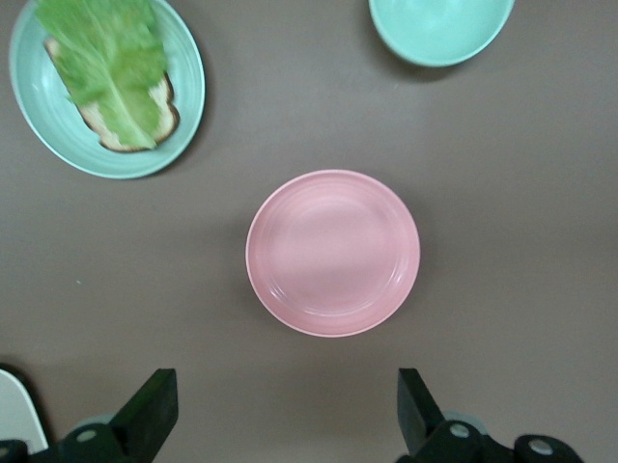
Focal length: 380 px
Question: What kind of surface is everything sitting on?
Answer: Everything sits on a plain, smooth grey-brown surface.

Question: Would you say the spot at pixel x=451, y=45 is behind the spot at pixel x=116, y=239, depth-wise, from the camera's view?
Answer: No

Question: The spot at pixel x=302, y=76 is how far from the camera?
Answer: Close to 40.5 cm.

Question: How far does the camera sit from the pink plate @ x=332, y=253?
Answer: It's roughly 44.7 cm from the lens.

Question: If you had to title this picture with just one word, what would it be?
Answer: Lunchtime

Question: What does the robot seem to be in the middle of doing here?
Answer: Making a sandwich

